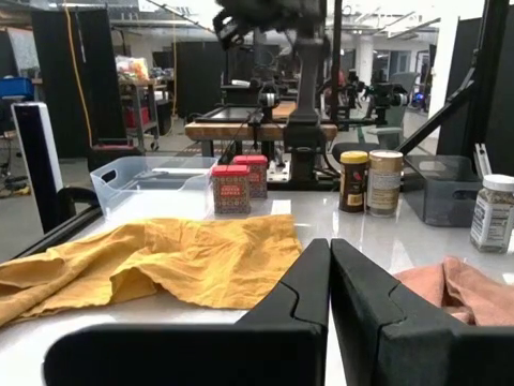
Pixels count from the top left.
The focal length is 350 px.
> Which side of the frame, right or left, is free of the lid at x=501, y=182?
left
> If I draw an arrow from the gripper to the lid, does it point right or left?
right
